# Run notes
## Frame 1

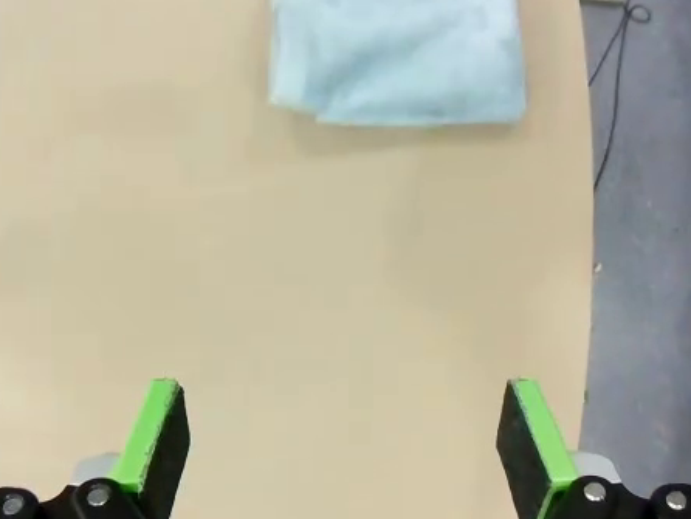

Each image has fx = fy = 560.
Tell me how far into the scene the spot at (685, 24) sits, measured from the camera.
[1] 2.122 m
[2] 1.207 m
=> [2] 1.207 m
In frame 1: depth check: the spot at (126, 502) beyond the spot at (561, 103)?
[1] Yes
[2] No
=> [2] No
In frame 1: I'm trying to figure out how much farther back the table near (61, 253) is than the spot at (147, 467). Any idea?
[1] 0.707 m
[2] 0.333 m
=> [2] 0.333 m
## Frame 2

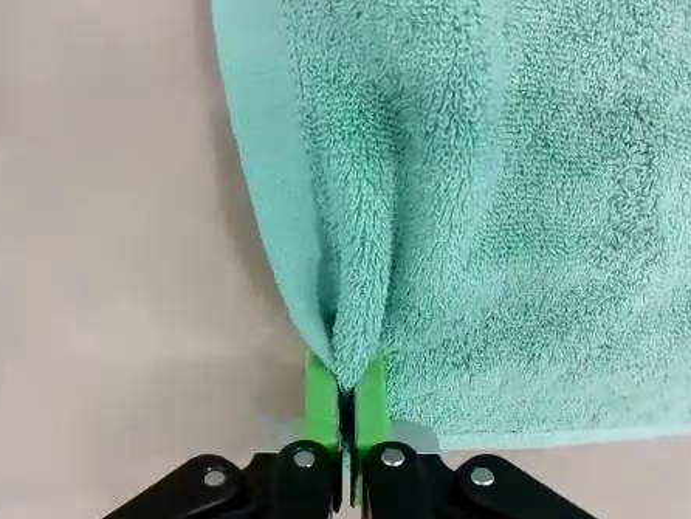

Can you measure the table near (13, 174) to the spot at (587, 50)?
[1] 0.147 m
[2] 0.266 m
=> [1] 0.147 m
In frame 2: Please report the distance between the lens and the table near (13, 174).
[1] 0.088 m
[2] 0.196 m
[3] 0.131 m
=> [3] 0.131 m
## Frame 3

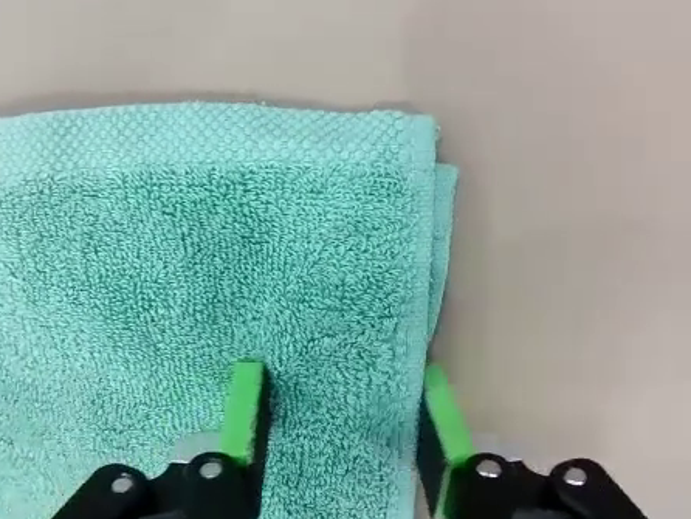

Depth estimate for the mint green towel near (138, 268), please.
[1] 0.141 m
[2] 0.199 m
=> [1] 0.141 m
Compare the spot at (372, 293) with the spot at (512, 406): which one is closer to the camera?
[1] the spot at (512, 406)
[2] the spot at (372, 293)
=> [2] the spot at (372, 293)
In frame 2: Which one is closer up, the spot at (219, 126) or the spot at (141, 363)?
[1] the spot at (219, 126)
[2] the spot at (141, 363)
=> [1] the spot at (219, 126)
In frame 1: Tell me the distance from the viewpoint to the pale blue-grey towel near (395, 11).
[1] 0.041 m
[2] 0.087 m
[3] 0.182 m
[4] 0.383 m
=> [4] 0.383 m
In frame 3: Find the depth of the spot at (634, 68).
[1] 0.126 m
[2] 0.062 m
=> [1] 0.126 m
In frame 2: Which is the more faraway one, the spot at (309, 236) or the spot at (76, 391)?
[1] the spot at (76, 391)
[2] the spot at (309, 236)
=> [1] the spot at (76, 391)
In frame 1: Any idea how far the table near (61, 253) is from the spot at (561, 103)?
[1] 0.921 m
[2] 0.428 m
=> [2] 0.428 m
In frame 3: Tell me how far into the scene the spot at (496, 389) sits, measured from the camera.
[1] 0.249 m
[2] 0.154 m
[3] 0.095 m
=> [2] 0.154 m
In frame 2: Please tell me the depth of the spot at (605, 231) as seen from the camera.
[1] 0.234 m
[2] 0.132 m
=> [2] 0.132 m
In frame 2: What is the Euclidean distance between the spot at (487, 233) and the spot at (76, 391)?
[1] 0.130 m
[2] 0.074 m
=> [1] 0.130 m
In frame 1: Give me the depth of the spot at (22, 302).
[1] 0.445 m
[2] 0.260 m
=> [1] 0.445 m
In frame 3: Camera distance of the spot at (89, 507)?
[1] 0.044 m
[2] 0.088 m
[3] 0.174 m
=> [2] 0.088 m
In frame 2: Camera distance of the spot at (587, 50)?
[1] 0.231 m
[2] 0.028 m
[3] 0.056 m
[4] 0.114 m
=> [4] 0.114 m
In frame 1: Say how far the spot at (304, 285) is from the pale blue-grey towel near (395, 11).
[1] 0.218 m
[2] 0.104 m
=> [1] 0.218 m
